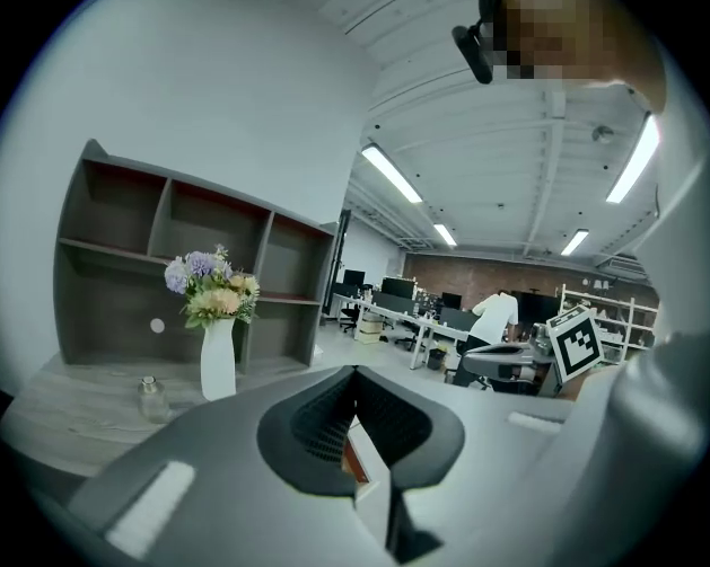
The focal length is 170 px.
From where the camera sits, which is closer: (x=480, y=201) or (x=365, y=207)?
(x=480, y=201)

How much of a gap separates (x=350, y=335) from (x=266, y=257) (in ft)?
10.299

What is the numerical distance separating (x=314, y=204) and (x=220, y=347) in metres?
0.635

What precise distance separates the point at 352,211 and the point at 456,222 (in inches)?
93.91

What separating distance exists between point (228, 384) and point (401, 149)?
230.5 cm

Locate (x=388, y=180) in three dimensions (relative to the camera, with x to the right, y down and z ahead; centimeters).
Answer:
(56.2, -170.9, 254.6)

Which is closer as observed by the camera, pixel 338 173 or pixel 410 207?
pixel 338 173

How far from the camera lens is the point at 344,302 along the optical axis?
4204mm

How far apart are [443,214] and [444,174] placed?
131.0 cm

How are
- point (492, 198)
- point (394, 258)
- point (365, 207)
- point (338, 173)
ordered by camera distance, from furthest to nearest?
point (394, 258), point (365, 207), point (492, 198), point (338, 173)

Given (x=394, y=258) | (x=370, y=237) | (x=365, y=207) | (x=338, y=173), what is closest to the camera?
(x=338, y=173)

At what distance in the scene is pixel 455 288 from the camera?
14.488 feet

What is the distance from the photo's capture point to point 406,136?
1.590 meters

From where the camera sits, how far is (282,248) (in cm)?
62.4

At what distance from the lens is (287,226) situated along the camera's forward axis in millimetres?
600

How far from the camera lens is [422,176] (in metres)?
2.249

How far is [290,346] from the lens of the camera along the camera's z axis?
706 mm

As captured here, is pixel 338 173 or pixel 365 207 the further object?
pixel 365 207

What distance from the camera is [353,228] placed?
4167mm

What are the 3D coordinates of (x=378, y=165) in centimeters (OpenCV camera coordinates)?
(26.5, -132.6, 166.5)

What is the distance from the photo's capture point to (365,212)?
401.4cm

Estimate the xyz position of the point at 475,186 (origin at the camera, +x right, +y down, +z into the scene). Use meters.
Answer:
(1.833, -1.476, 2.056)

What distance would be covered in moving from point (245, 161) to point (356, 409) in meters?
0.742
